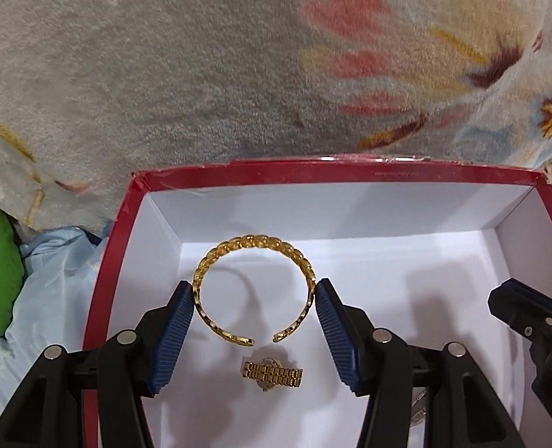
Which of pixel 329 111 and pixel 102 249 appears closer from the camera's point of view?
pixel 329 111

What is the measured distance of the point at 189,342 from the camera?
175 mm

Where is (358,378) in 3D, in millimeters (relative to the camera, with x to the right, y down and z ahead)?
(24, 43, 64)

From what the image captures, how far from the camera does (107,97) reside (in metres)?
0.12

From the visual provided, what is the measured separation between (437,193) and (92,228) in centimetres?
31.6

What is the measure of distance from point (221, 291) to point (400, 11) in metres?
0.22

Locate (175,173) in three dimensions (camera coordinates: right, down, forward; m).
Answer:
(-0.058, -0.029, 0.147)

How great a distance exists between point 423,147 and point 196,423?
269 mm

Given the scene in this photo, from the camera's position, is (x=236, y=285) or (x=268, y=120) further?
(x=236, y=285)

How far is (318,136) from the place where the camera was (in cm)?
17.8

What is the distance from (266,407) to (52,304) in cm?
21.3

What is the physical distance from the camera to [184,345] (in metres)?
0.17

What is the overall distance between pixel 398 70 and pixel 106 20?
16.2 centimetres

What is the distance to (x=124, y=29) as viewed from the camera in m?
0.09

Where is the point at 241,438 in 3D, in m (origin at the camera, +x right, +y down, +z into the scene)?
(-0.019, 0.146, 0.138)

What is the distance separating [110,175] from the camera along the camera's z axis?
0.582 ft

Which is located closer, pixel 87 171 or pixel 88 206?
pixel 87 171

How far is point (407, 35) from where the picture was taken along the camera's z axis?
0.10 meters

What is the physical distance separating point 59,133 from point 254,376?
0.701ft

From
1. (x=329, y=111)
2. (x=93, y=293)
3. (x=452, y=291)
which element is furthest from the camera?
(x=452, y=291)

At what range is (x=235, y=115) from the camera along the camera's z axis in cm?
15.9

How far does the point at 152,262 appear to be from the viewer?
164 millimetres

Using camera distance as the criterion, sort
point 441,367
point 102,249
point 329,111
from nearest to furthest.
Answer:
point 441,367 → point 329,111 → point 102,249
